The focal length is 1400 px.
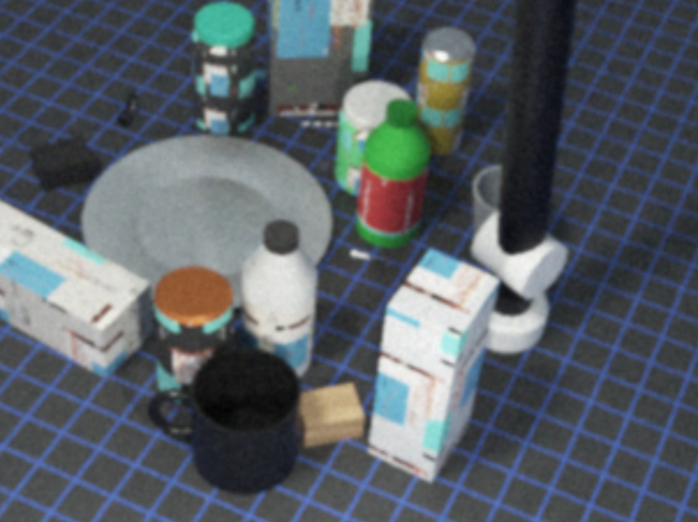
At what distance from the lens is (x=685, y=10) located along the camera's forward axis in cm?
170.7

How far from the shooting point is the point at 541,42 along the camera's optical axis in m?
1.03

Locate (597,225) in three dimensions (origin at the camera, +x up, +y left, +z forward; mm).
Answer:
(37, -255, 1432)

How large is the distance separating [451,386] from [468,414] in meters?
0.12

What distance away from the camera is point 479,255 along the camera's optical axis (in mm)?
1256

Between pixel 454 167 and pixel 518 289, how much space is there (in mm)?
274

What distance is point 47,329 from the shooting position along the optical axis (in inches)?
49.36

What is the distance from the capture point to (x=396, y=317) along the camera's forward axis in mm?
1081

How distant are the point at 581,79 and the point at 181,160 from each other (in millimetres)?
476

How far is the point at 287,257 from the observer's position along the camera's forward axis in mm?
1171

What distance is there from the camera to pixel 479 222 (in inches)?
53.43

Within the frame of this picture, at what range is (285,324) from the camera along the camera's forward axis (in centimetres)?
120.3

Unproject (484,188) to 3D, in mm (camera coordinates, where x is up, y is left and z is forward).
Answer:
(72, -133, 1375)

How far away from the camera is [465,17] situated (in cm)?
166.5

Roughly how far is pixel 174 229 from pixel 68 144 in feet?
0.48

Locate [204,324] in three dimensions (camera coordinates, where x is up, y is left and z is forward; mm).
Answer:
(-52, 118, 1149)
